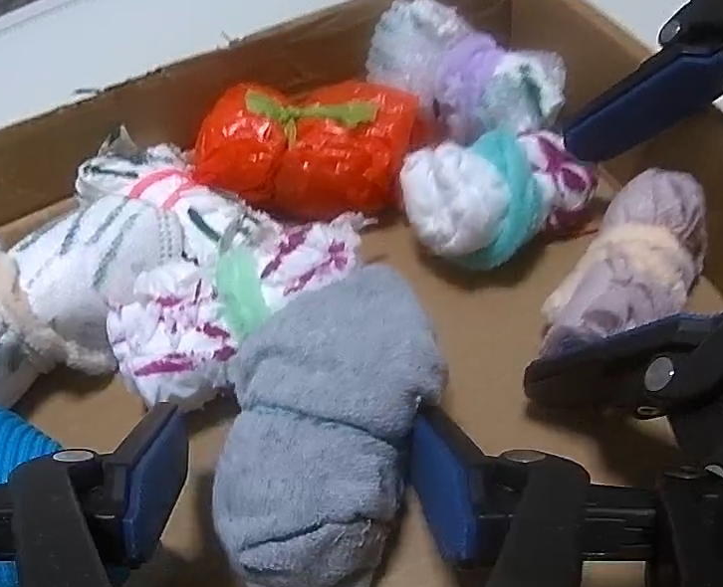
Question: I'm trying to figure out if the point at (49,364) or the point at (54,513) is closer to the camera. Which?
Answer: The closer one is the point at (54,513).

Question: At which pixel can you see a grey roll, and how far away, in millimeters?
Answer: (327,435), 148mm

